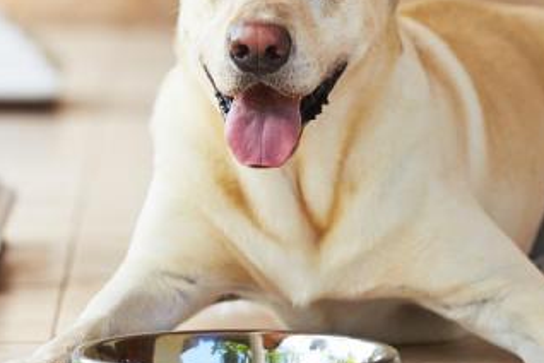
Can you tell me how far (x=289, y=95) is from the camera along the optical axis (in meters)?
3.37

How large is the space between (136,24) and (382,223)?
8.25 meters

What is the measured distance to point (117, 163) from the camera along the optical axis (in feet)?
21.4

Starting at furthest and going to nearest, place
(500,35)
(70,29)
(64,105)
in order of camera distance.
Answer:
(70,29) → (64,105) → (500,35)

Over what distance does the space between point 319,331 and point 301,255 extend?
0.67 ft

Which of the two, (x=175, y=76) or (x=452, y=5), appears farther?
(x=452, y=5)

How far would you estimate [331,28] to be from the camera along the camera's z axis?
3430 millimetres

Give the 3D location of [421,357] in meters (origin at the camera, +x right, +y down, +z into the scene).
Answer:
(0.21, 0.24, 3.80)

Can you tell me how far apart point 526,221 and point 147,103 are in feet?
13.3

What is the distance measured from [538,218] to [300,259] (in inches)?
32.0

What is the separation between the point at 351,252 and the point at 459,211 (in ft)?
0.55

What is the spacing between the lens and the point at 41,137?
719cm

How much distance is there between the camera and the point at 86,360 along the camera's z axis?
2969mm

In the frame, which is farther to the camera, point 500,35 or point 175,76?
point 500,35

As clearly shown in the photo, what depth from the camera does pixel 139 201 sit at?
5.73 m

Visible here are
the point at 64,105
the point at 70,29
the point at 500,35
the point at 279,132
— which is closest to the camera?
the point at 279,132

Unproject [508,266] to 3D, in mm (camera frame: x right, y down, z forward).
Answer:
(312, 112, 3631)

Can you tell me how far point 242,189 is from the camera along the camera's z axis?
144 inches

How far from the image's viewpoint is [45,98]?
8023mm

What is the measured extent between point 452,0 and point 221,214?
3.71ft

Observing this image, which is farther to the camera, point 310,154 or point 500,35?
point 500,35

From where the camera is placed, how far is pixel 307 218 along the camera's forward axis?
3.62 m

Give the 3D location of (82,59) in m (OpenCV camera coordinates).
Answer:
(-0.69, -0.45, 10.07)
